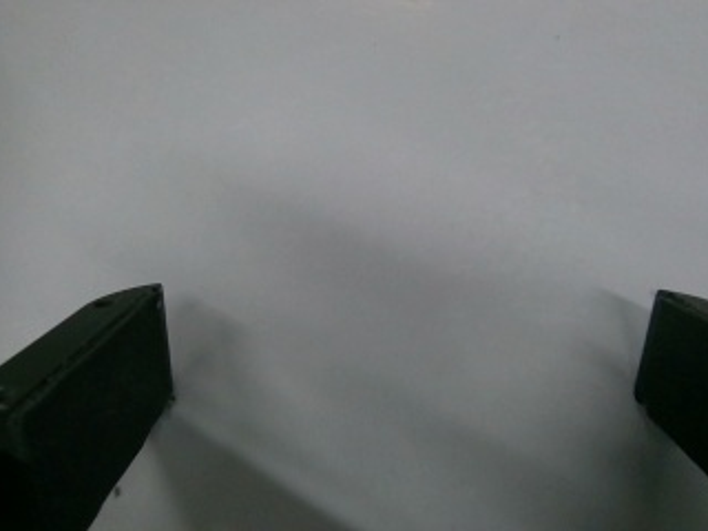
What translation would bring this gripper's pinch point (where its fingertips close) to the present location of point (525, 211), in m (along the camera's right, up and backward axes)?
(0.033, 0.020, -0.005)

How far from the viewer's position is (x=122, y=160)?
0.125m

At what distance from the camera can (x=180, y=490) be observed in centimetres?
8.3

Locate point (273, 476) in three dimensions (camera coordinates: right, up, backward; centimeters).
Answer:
(-1.6, -4.3, -9.8)

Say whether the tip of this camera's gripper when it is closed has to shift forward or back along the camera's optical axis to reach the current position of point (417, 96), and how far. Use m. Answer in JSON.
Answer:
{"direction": "forward", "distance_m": 0.021}

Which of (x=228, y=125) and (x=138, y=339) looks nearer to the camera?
(x=138, y=339)

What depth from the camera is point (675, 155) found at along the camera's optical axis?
12.7cm

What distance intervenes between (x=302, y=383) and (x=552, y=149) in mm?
88

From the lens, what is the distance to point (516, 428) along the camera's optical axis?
102mm

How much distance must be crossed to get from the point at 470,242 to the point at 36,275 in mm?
103

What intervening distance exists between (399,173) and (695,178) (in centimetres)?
7.7

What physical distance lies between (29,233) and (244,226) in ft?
0.172

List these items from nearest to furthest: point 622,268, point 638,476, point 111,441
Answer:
point 111,441
point 638,476
point 622,268

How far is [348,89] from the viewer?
135 mm

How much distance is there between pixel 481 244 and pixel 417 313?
0.92 inches

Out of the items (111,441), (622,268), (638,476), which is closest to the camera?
(111,441)

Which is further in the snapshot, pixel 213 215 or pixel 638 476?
pixel 213 215

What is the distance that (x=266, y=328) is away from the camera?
0.356ft

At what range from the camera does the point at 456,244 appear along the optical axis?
0.380 feet

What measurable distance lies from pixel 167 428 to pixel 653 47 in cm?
16.7

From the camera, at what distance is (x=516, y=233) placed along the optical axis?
11.7 centimetres

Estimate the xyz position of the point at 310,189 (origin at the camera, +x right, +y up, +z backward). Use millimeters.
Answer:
(-11, 19, -120)

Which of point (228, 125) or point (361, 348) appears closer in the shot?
point (361, 348)

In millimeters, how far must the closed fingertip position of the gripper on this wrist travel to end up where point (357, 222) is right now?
19

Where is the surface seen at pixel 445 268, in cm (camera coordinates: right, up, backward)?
(2.2, -0.1, -11.4)

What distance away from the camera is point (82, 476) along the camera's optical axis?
6.3cm

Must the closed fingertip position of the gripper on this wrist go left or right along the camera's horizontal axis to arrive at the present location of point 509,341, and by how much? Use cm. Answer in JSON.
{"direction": "right", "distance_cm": 2.6}
